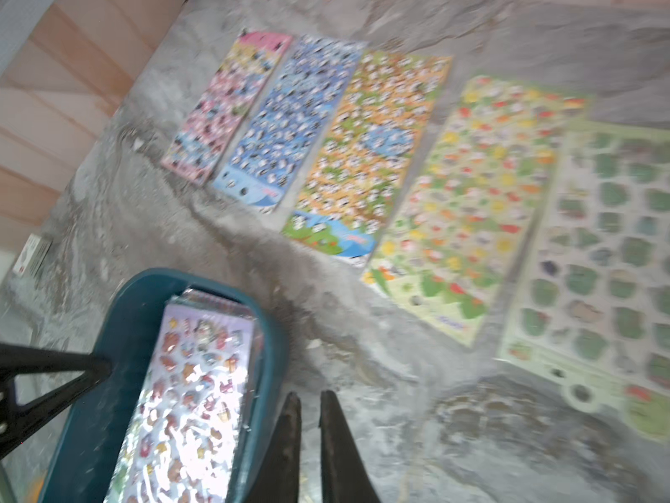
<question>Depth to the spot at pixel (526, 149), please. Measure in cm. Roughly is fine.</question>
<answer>about 25 centimeters</answer>
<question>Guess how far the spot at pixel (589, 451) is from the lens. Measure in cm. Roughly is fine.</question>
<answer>about 19 centimeters</answer>
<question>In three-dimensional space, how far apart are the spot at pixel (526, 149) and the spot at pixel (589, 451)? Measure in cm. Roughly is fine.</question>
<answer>about 21 centimeters</answer>
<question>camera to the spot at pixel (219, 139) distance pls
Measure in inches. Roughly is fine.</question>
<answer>about 14 inches</answer>
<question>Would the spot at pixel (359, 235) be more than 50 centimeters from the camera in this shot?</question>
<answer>nope</answer>
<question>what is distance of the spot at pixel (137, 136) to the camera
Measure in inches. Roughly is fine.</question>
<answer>about 16 inches</answer>
